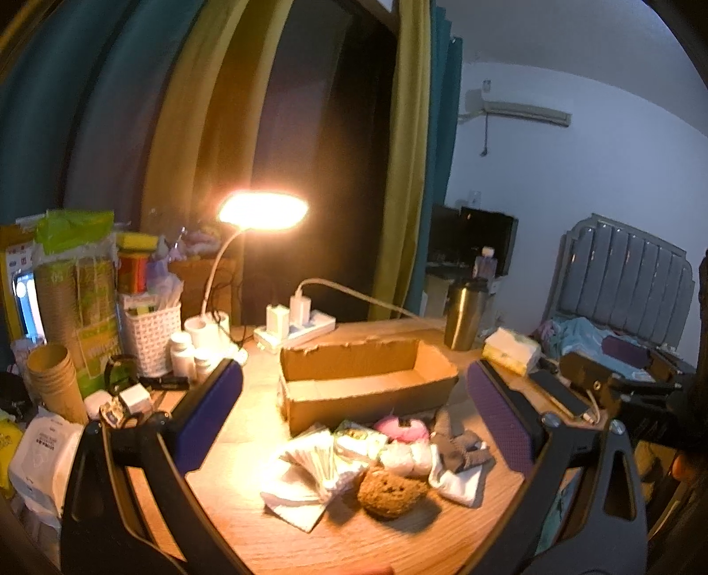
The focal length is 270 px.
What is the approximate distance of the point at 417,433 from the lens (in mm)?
306

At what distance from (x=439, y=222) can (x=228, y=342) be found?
1.590 m

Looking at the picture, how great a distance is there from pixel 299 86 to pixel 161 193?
2.958ft

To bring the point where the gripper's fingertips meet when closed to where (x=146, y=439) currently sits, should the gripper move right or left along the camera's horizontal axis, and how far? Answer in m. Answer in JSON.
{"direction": "left", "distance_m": 0.060}

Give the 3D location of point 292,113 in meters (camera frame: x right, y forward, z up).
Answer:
(-0.261, 0.996, 0.754)

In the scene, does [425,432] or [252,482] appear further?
[425,432]

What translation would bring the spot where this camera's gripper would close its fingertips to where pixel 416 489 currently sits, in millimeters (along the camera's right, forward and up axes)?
(68, 88, -180)

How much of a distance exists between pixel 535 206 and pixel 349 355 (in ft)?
6.978

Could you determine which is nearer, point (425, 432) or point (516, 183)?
point (425, 432)

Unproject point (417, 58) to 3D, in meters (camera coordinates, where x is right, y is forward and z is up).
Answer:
(0.307, 0.899, 1.057)

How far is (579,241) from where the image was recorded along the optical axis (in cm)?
154.0

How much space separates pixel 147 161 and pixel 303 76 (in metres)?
0.909

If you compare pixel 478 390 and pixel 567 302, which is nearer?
pixel 478 390

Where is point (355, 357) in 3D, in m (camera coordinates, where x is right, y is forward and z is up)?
(0.005, 0.449, -0.122)

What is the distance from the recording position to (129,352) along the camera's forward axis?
305 mm

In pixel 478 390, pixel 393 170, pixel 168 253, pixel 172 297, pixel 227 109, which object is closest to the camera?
pixel 478 390

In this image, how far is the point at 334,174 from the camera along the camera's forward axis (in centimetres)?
113.8

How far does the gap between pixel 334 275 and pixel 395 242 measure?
0.292 m

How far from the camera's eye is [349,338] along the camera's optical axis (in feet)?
2.018

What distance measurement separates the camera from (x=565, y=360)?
13.9 centimetres

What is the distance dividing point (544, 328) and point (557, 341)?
29.7 centimetres

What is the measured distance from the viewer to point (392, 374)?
1.574ft

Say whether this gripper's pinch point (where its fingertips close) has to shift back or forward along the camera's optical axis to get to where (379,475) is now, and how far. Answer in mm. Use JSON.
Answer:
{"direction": "forward", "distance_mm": 107}

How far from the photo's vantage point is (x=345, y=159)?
117.8cm

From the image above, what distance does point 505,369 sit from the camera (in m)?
0.514

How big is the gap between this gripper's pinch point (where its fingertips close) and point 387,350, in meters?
0.355

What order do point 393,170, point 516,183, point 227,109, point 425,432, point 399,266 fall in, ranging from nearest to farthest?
point 425,432 → point 227,109 → point 393,170 → point 399,266 → point 516,183
